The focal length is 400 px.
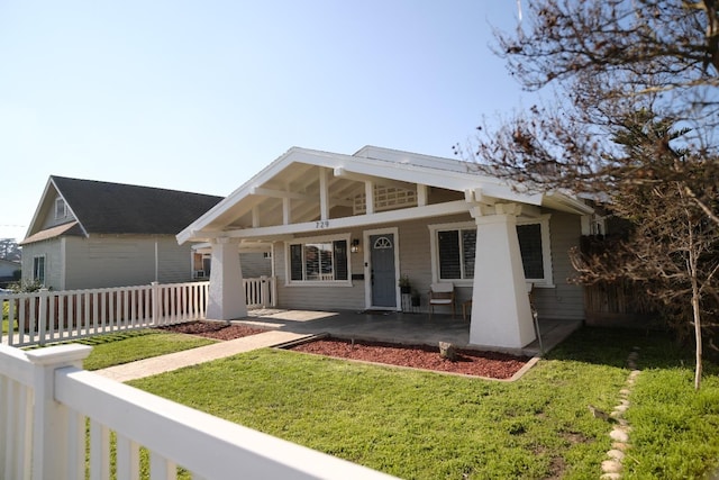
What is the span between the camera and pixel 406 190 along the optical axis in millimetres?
10711

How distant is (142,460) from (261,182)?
6.78 metres

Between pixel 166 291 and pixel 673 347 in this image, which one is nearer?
pixel 673 347

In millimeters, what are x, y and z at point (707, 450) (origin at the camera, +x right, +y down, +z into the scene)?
(2736, 1653, 3111)

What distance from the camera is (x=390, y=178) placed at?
7.50 metres

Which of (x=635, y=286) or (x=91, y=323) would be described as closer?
(x=635, y=286)

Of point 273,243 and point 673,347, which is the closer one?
point 673,347

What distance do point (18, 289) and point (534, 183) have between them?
2105 centimetres

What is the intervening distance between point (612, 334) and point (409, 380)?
4.92 m

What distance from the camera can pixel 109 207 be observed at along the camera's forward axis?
17.4 m

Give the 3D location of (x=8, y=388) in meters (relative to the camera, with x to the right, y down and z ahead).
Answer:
(-1.94, 0.82, 2.19)

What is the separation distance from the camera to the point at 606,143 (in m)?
3.60

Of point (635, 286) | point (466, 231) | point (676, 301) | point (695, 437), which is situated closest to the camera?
point (695, 437)

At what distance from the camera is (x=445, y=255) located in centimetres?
1067

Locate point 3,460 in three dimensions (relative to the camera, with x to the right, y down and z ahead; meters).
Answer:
(-2.05, 1.27, 2.28)

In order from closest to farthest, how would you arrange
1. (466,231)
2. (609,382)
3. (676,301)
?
(609,382)
(676,301)
(466,231)

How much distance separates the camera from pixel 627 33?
2.18 metres

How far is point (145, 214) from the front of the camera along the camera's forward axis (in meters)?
18.1

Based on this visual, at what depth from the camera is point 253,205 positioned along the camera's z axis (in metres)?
10.5

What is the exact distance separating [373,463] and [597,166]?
2699 millimetres

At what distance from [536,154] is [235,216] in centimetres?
930

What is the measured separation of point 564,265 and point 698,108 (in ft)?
24.7

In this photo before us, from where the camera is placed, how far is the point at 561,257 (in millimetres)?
9078
